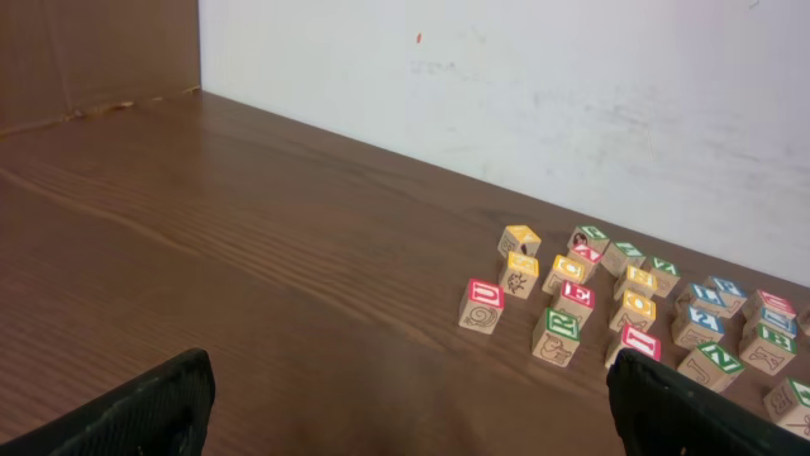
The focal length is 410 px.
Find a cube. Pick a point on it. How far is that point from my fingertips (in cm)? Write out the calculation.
Where the fingertips would meet: at (404, 373), depth ≈ 9.5 cm
Cube: at (554, 336), depth ≈ 32.3 cm
Forward = object depth - fingertip depth = 32.3 - 9.5 = 22.8 cm
Right of the fingertips ≈ 11.6 cm
Down from the fingertips ≈ 5.1 cm
Distance = sqrt(forward^2 + right^2 + down^2) = sqrt(22.8^2 + 11.6^2 + 5.1^2) = 26.1 cm
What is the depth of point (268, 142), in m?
0.57
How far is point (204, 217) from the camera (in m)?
0.40
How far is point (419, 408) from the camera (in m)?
0.27
